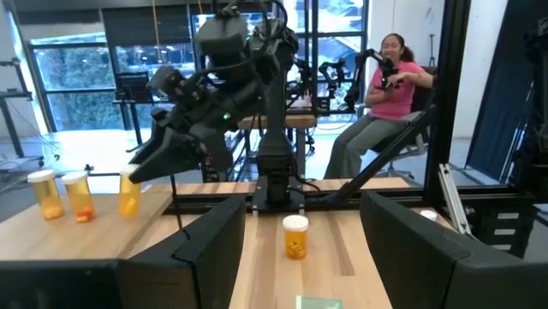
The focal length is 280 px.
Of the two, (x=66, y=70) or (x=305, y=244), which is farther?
(x=66, y=70)

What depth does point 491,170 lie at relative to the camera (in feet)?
9.134

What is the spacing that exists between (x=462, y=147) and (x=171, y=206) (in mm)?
3683

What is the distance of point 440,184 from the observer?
621 millimetres

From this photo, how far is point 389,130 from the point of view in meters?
1.869

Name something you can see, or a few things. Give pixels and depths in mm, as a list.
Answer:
- person (385, 94): 1857 mm

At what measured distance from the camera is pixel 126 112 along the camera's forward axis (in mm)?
4167

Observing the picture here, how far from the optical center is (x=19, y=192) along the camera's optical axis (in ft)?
8.920

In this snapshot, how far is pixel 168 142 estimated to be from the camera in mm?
329

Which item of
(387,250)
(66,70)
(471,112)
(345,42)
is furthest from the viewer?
(66,70)

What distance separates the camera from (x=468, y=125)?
10.629ft

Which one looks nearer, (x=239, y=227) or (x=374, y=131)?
(x=239, y=227)

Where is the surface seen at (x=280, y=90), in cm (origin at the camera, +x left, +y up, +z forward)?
(-0.8, 14.7, 61.6)

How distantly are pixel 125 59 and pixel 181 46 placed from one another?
85.6 cm

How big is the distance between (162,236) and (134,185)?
281mm

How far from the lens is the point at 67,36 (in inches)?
158.27

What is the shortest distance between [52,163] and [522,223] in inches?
175.92

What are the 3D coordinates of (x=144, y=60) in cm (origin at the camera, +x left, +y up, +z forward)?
(196.2, 142.6, 407.6)
